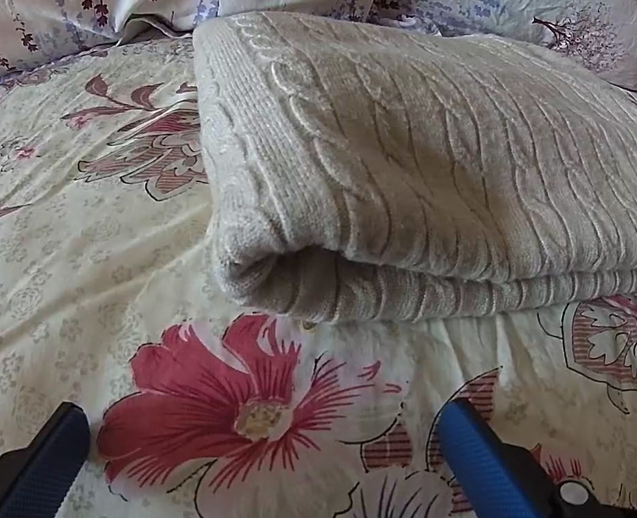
Which lies at the greater depth: the spot at pixel (43, 283) or the spot at pixel (294, 499)? Tell me briefly.
Answer: The spot at pixel (43, 283), I'd say.
Distance from the spot at pixel (294, 499) to the spot at pixel (43, 283)? Answer in a sentence.
Answer: My estimate is 0.110 m.
i need the depth for the spot at pixel (390, 479)
Answer in a sentence.
Answer: I'd estimate 0.097 m.
Which is nearer to us in this shot, the spot at pixel (256, 103) or the spot at pixel (33, 137)? Answer in a sentence.
Answer: I'd say the spot at pixel (256, 103).
In the actual world, the spot at pixel (81, 111) is how far from the spot at pixel (256, 103)? Tell me briefly.
Answer: roughly 0.161 m
Depth check: is the spot at pixel (537, 207) in front of the spot at pixel (81, 111) from the camera's point of view?
Answer: yep
How distant is the spot at pixel (537, 207) from the spot at pixel (33, 137)? Tell me briefly.
Answer: approx 0.251 m
